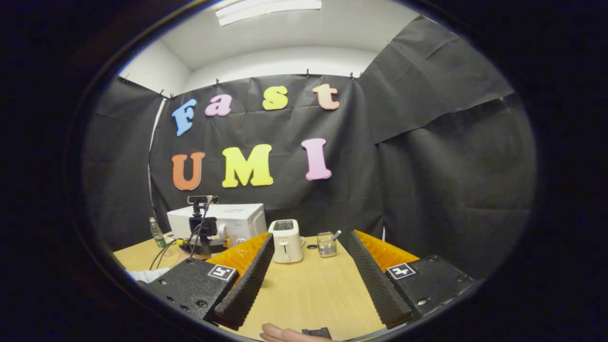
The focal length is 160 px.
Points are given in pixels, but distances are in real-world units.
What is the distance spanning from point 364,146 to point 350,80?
0.738 meters

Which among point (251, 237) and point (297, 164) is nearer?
point (251, 237)

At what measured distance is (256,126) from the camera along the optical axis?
3.353 feet

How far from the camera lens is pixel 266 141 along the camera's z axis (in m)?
1.020

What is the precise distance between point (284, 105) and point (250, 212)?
2.904ft

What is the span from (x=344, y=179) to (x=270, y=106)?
81.3 cm

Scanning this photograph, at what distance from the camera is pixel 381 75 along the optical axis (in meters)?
0.772

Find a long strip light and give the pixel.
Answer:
[269,9]

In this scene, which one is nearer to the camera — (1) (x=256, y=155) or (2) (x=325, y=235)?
(2) (x=325, y=235)

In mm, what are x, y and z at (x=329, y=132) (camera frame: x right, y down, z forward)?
(165, -330, 1022)

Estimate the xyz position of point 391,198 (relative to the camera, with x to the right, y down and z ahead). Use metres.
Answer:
(0.535, 0.171, 0.846)

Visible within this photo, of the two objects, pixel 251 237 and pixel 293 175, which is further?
pixel 293 175

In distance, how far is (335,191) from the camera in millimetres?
996

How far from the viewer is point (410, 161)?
67.7 cm

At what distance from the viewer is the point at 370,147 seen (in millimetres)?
997

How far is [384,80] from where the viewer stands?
0.763m

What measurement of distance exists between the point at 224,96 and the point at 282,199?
1064mm

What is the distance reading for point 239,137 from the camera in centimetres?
100.4
